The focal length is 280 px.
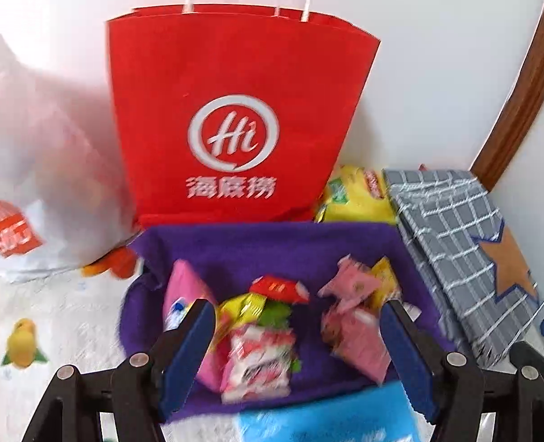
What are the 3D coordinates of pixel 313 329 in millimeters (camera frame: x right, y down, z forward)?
(44, 119, 286)

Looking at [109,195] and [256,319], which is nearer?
[256,319]

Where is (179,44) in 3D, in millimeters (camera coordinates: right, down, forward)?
(-75, -136, 174)

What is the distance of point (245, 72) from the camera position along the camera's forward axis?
0.672ft

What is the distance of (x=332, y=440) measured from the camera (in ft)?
0.53

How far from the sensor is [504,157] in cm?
45.8

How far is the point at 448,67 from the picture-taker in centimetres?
34.3

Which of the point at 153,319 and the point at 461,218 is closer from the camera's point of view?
the point at 153,319

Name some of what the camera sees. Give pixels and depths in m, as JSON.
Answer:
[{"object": "purple cloth", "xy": [258, 247], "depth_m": 0.346}, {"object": "strawberry packet", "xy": [260, 358], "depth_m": 0.217}]

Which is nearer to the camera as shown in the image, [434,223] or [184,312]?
[184,312]

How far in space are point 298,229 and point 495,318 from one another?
1.062ft

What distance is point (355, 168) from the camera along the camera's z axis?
1.408ft

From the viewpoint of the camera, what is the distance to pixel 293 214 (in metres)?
0.34

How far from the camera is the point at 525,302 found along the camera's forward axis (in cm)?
30.6

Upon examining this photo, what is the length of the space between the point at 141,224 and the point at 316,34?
27.6 centimetres

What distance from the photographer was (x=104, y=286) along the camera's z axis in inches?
11.22

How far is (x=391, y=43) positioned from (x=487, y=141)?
373mm

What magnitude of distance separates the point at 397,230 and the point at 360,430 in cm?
28.2
